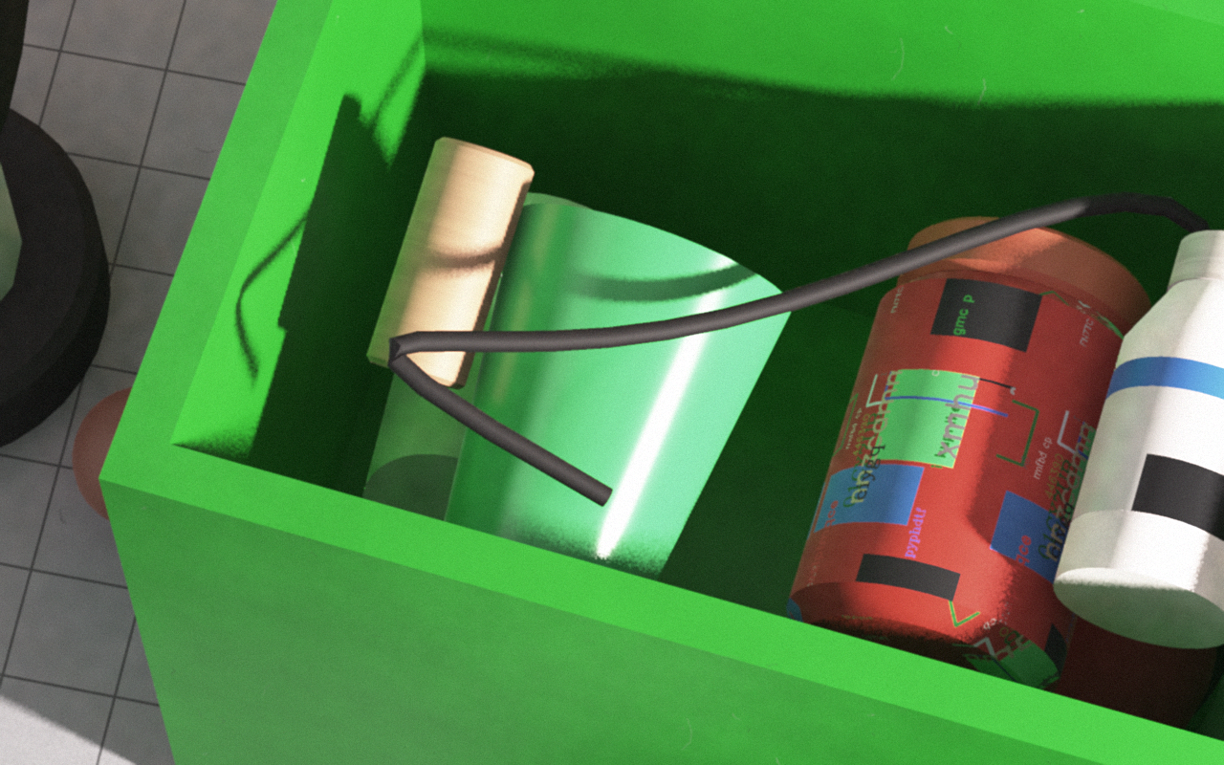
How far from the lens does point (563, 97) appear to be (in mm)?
1257

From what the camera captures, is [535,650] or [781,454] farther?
[781,454]

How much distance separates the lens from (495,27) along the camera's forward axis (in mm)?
1231

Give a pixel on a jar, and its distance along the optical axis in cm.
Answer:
(970, 454), 112.2 cm

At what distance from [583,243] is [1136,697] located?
0.184m

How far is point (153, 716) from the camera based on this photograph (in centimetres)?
128.1

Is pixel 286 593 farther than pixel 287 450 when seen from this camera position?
No

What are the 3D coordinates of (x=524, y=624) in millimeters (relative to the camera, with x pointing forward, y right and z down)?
(1074, -20, 55)

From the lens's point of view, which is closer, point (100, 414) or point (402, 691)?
point (402, 691)

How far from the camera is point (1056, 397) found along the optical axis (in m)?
1.132

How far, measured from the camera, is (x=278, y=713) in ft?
3.901

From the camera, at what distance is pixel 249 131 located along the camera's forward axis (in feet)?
3.628

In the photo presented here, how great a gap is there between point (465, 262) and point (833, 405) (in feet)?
0.669

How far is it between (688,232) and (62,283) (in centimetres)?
17.4

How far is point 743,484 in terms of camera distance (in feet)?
4.279

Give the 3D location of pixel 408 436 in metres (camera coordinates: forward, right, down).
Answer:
(1.183, -0.051, 0.014)

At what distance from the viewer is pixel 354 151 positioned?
3.931 feet

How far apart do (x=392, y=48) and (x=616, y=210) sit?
122mm
